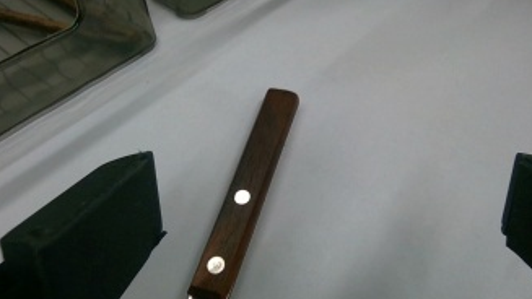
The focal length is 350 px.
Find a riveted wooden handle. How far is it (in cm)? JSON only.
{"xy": [218, 267], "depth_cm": 12.0}
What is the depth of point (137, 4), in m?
0.17
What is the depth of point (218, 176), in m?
0.15
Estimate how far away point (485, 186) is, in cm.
15.6
